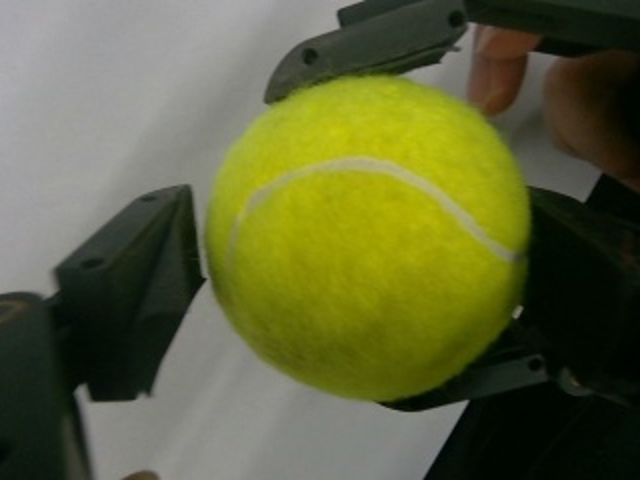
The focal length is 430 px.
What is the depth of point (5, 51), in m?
0.15
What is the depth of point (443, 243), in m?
0.07
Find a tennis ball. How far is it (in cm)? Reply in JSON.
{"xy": [369, 221], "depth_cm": 7.2}
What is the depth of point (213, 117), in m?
0.17
